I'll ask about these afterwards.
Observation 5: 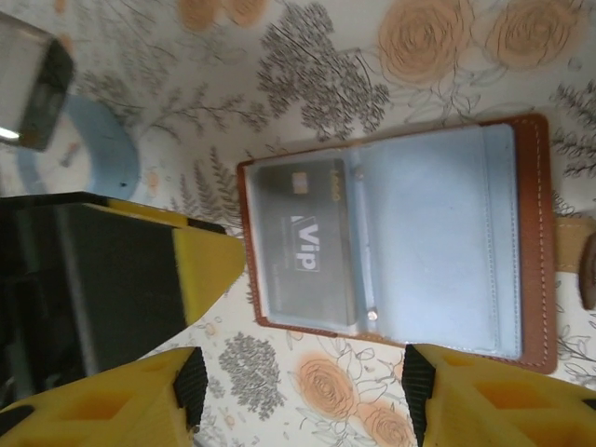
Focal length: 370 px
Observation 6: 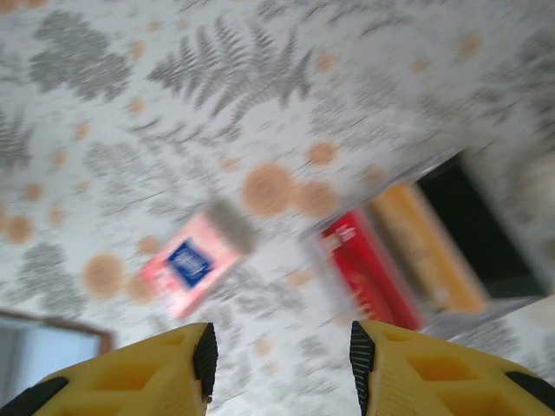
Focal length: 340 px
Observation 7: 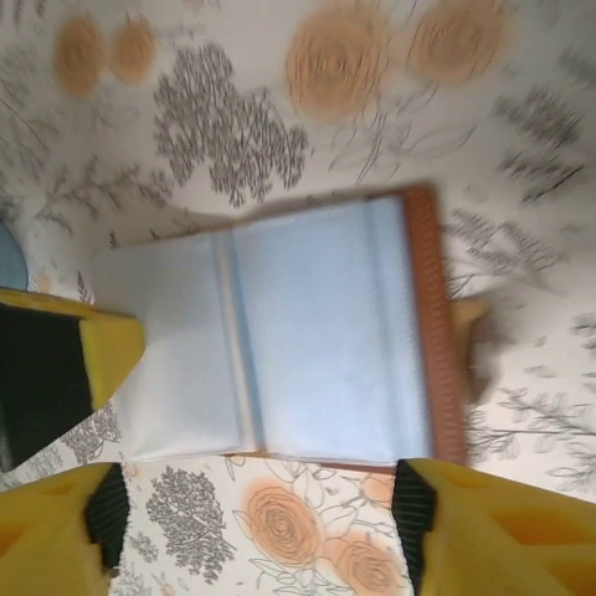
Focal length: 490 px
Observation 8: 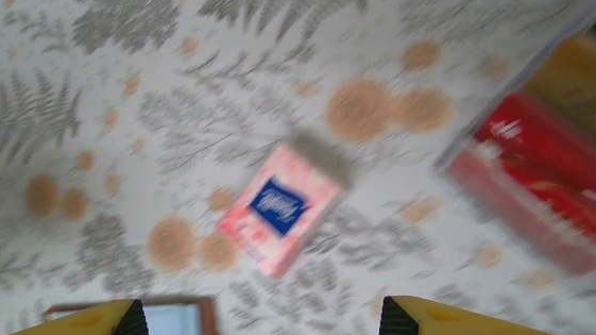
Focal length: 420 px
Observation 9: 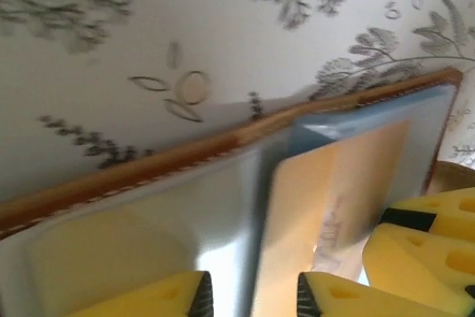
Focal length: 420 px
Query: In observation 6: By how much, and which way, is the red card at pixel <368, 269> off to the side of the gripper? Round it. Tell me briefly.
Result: Roughly 2 in to the right.
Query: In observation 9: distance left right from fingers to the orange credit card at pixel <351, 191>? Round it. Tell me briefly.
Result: For the orange credit card at pixel <351, 191>: 1 in to the right.
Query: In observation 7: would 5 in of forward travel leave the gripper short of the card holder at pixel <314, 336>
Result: no
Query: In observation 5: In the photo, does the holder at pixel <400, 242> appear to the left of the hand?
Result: no
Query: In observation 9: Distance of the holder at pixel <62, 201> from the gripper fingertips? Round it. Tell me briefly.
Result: It's 2 in.
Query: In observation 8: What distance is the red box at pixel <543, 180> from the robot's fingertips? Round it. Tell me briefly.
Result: Around 7 in to the red box at pixel <543, 180>.
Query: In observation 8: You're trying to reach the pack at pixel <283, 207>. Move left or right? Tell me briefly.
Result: Right.
